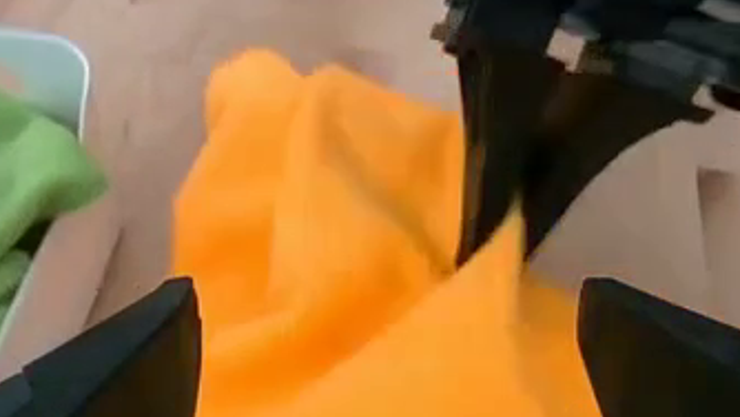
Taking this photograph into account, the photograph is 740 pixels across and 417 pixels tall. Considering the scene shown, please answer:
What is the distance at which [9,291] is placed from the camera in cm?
21.8

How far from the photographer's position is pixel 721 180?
1.072 ft

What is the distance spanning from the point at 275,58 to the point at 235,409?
15.1 cm

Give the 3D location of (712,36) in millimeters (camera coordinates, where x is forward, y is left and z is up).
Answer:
(195, -90, 46)

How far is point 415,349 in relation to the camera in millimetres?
231

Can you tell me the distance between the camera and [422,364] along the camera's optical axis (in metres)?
0.228

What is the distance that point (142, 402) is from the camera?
0.264ft

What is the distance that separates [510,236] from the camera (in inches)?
9.14

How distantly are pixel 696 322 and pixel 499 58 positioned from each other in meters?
0.128

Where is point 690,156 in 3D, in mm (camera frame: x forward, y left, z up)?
(335, -145, 24)

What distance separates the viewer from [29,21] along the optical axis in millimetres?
382

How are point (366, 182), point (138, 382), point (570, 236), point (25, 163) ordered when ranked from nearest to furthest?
1. point (138, 382)
2. point (25, 163)
3. point (366, 182)
4. point (570, 236)

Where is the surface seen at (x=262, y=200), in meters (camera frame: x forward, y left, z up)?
(0.273, 0.041, 0.003)

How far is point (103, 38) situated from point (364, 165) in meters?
0.188

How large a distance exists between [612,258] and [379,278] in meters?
0.108

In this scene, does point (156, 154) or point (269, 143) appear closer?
point (269, 143)

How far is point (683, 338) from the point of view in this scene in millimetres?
84

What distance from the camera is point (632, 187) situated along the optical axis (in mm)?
323

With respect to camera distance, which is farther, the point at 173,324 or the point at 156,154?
the point at 156,154

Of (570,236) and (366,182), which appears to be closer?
(366,182)

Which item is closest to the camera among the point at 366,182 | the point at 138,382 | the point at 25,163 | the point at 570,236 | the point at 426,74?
the point at 138,382

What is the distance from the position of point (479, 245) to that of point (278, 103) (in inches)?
4.10

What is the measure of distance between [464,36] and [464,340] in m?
0.094
